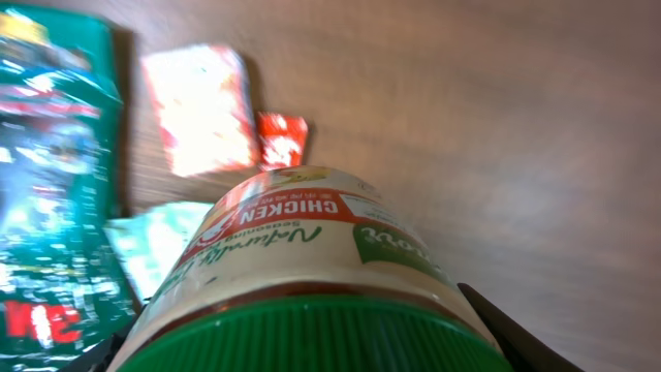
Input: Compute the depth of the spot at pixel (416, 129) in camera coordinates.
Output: Roughly 249 mm
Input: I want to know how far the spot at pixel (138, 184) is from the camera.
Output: Roughly 246 mm
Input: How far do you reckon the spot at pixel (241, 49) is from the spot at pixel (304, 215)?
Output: Roughly 188 mm
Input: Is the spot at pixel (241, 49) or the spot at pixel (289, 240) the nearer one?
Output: The spot at pixel (289, 240)
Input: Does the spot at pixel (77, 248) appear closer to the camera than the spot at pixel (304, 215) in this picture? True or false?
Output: False
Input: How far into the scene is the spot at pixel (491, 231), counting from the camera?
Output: Roughly 271 mm
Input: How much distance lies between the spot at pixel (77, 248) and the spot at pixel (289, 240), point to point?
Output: Roughly 240 mm
